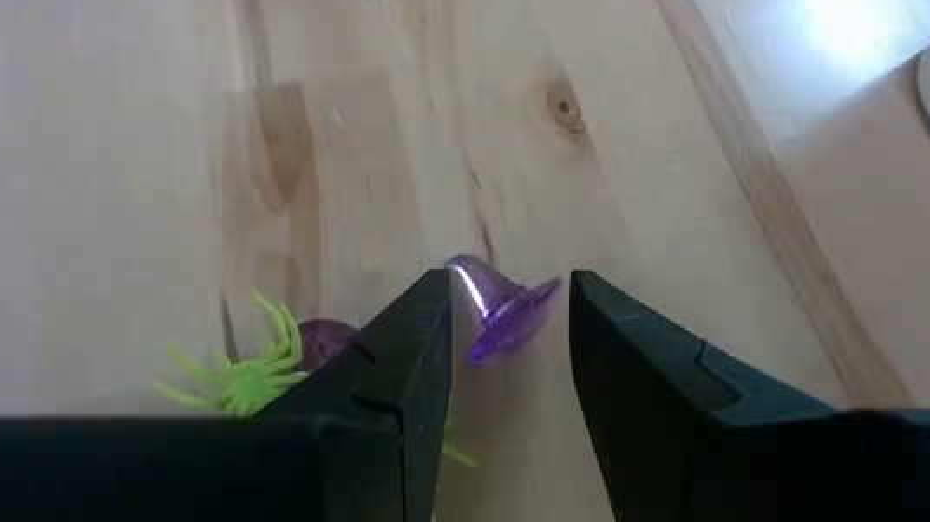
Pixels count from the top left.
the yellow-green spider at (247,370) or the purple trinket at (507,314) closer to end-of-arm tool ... purple trinket
